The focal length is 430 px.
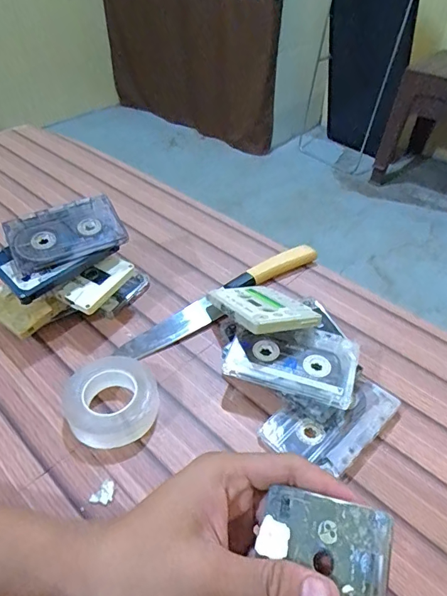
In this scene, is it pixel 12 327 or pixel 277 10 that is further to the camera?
pixel 277 10

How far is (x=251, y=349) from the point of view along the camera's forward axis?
353mm

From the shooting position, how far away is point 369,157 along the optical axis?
219.0cm

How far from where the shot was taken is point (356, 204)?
2045 millimetres

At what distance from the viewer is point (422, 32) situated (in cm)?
204.5

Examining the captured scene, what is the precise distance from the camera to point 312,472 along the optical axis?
22.9 cm

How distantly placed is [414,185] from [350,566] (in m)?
2.285

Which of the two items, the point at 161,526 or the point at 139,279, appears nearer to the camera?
the point at 161,526

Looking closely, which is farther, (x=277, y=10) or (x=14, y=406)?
(x=277, y=10)

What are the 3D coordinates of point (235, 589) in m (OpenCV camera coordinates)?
(0.005, 0.131, 0.193)

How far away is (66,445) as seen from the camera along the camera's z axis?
320mm

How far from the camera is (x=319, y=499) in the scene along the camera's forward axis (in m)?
0.217

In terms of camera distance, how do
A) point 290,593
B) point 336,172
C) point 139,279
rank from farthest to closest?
point 336,172, point 139,279, point 290,593

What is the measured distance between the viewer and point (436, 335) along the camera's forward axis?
407 millimetres

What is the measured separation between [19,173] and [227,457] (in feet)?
1.889

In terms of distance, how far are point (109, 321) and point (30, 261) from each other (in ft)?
0.290

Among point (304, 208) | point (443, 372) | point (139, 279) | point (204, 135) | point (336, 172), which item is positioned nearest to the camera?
point (443, 372)

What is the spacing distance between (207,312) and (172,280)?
0.212ft

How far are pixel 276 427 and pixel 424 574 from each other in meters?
0.124

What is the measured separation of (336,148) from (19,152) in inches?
84.61

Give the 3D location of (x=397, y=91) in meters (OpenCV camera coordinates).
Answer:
(0.807, -0.958, 1.999)

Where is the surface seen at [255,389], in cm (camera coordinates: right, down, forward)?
(2.6, 7.6, 35.6)

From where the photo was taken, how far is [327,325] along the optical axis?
1.203 feet
